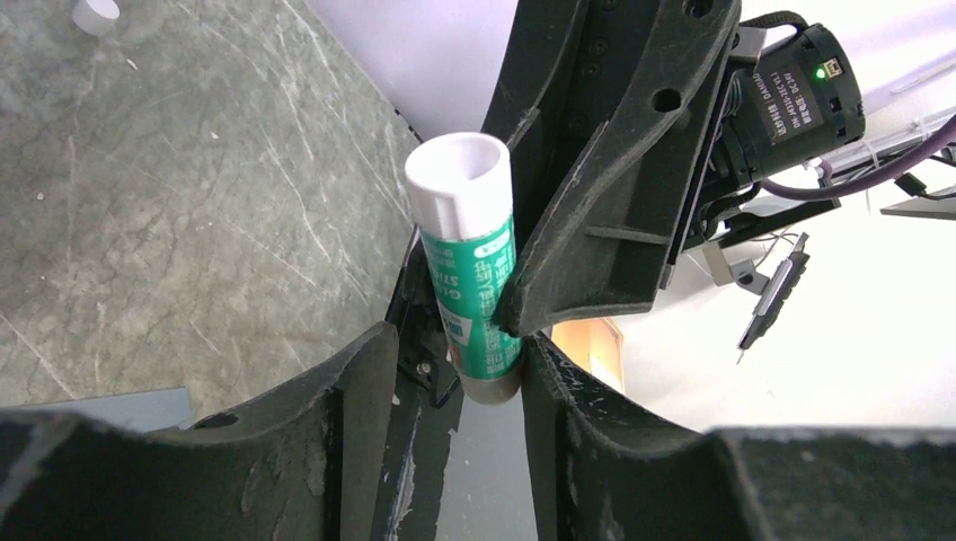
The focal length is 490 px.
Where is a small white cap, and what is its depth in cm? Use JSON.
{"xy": [459, 163], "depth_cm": 9.0}
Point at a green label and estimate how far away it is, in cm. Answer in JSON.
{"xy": [469, 264], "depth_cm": 9.3}
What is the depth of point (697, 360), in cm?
134.4
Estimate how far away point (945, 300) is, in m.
1.08
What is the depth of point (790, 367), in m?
1.35
